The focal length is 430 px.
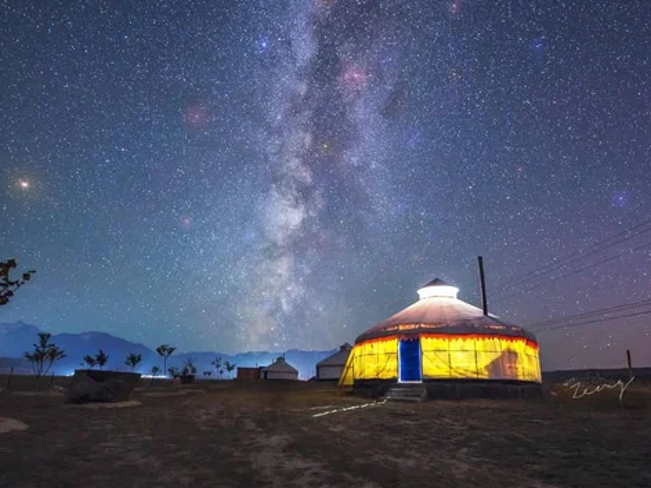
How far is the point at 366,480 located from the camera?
5601 millimetres

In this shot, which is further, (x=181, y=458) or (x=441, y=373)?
(x=441, y=373)

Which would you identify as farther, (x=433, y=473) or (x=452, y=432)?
(x=452, y=432)

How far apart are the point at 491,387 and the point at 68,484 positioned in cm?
1746

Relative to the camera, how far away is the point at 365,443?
8423 millimetres

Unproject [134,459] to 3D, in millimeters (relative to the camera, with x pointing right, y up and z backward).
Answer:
(-2998, -3440, -6982)

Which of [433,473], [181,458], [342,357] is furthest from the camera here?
[342,357]

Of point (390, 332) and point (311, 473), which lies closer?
point (311, 473)

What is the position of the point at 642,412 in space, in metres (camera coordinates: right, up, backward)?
(10.17, -5.47, -13.30)

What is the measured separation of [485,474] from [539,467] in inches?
39.3

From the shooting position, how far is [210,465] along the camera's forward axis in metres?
6.63

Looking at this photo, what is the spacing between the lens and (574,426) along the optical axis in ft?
33.6

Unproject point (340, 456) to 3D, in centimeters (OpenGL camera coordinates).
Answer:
(27, -353, -709)

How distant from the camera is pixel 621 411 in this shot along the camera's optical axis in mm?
13594

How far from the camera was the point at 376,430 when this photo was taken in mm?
10065

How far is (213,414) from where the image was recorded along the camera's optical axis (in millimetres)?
13974

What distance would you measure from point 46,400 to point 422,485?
1919cm

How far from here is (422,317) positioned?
71.6 feet

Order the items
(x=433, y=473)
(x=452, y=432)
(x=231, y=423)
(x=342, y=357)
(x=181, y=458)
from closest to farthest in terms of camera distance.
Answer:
(x=433, y=473) < (x=181, y=458) < (x=452, y=432) < (x=231, y=423) < (x=342, y=357)

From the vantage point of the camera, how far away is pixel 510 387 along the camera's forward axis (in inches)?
750

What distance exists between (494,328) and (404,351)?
14.5 feet

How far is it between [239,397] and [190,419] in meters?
10.7

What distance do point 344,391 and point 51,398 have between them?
47.6 ft
